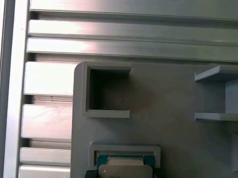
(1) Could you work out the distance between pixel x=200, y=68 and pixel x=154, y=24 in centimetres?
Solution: around 5.9 cm
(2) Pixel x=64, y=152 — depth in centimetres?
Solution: around 16.9 cm
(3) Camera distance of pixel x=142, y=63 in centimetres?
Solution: around 17.2 cm
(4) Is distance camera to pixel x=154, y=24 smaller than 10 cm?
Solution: no
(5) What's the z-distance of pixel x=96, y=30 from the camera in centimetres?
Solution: around 18.1 cm
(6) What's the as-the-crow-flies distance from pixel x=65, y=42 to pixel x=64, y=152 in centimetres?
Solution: around 10.3 cm
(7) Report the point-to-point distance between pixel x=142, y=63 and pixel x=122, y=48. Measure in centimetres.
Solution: around 2.5 cm
